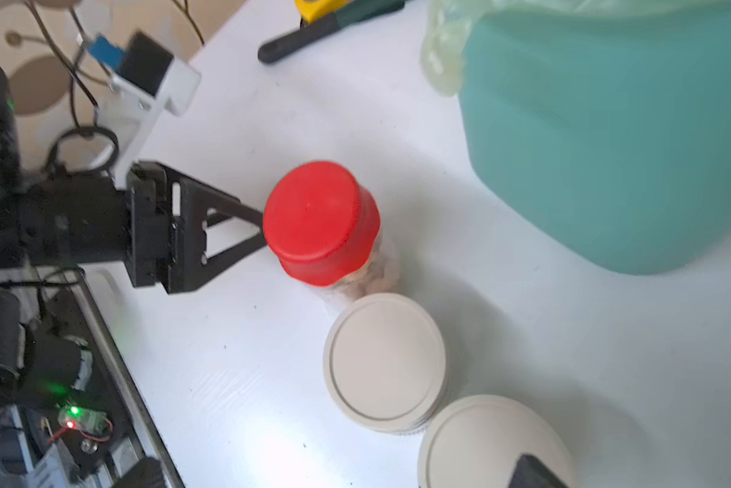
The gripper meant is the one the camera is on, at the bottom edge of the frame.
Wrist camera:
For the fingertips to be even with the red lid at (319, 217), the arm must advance 15.8 centimetres.
